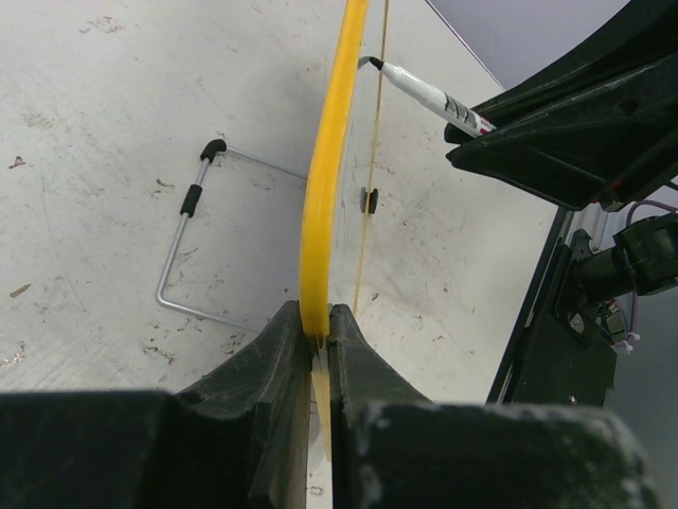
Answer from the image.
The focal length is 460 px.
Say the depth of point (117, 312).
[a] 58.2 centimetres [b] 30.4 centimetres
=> b
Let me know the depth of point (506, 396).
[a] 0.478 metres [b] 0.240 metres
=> a
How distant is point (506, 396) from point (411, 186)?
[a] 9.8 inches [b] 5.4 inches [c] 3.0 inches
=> a
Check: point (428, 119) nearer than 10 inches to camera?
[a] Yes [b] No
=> b
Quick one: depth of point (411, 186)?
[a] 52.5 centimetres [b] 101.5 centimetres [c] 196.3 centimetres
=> a
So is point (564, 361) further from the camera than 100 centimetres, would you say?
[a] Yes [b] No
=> b
